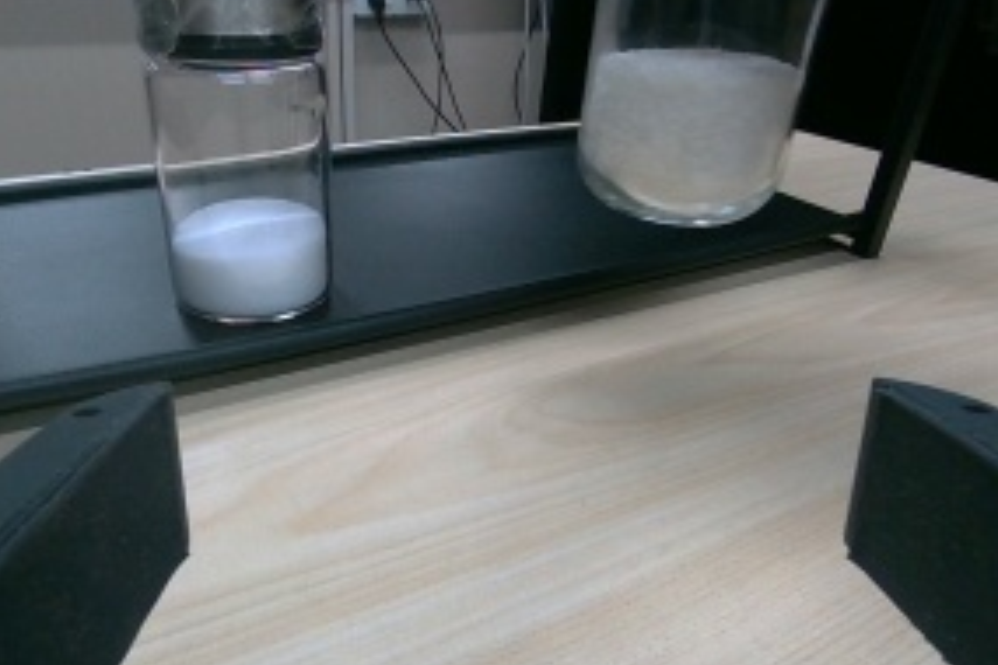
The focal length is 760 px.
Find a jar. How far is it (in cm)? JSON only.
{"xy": [698, 47], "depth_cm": 18.6}
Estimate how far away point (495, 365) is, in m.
0.265
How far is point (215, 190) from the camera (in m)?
0.237
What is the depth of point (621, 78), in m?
0.200
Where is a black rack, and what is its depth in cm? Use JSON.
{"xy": [474, 229], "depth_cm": 35.3}
